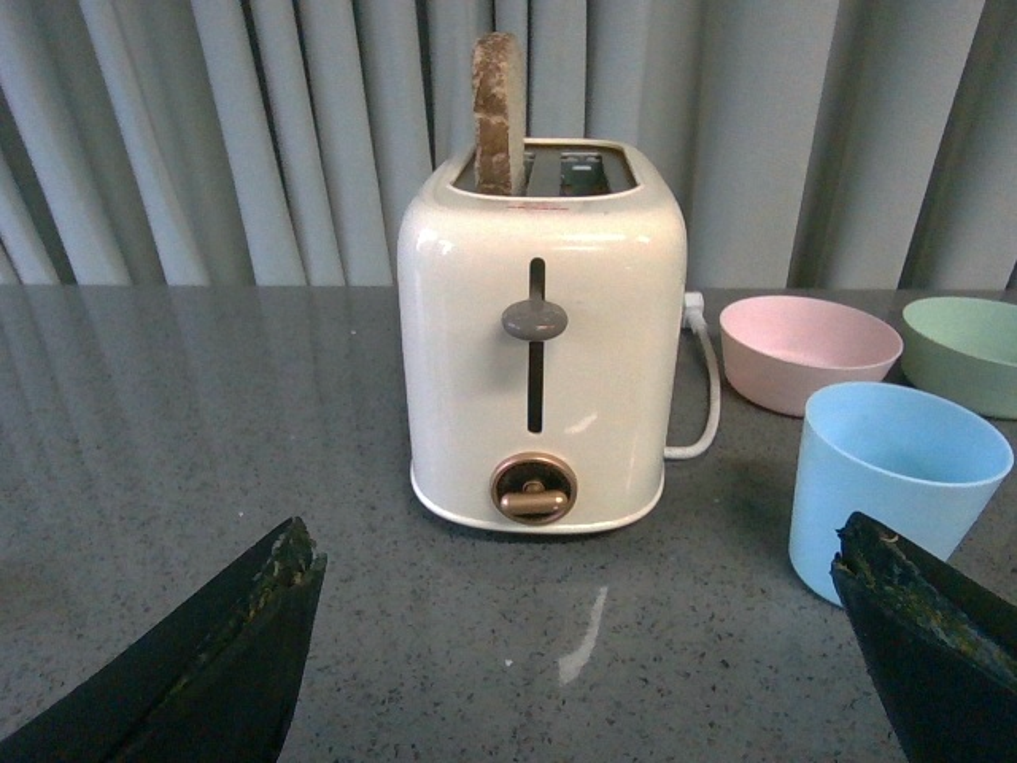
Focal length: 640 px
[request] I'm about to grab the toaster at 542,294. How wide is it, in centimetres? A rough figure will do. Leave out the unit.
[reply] 12
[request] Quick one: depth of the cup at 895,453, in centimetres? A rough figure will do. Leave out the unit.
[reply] 30
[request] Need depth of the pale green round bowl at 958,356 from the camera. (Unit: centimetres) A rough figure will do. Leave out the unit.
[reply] 41
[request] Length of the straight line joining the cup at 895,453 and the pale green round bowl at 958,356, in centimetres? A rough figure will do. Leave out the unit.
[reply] 16
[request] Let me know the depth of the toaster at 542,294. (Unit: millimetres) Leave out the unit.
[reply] 246
